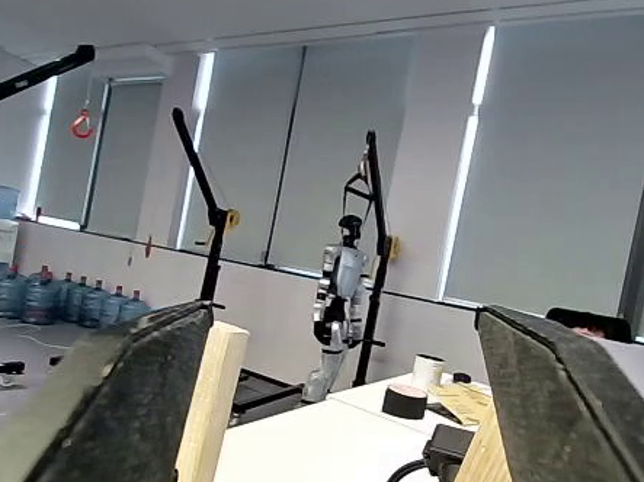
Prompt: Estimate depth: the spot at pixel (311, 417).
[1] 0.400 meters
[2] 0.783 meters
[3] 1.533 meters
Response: 2

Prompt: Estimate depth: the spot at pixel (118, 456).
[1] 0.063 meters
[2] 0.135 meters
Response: 1

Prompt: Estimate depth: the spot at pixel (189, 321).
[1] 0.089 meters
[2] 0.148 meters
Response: 1

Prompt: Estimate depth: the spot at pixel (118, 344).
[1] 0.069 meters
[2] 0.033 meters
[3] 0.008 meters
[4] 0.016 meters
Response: 1

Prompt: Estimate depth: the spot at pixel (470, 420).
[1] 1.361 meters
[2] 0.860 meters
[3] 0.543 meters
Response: 2

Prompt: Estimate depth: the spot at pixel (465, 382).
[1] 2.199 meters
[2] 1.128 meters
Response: 2

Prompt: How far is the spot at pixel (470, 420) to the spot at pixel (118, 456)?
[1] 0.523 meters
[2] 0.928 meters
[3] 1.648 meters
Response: 2

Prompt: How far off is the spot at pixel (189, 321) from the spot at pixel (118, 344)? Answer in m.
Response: 0.021 meters

